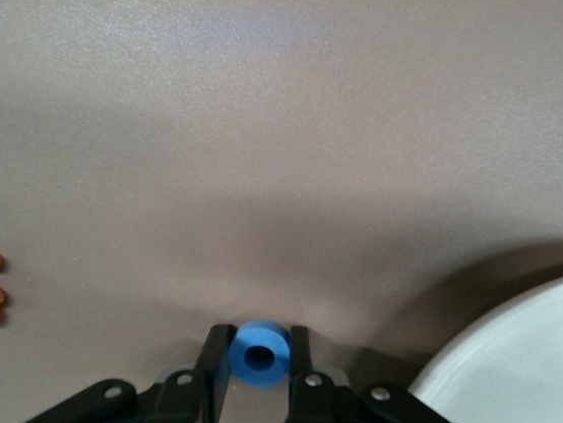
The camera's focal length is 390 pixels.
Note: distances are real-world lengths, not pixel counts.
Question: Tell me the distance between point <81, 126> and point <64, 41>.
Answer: 1.2 in

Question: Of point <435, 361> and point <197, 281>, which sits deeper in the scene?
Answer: point <197, 281>

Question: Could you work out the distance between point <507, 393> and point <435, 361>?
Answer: 2.0 in

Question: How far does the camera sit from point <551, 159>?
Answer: 5.6 in

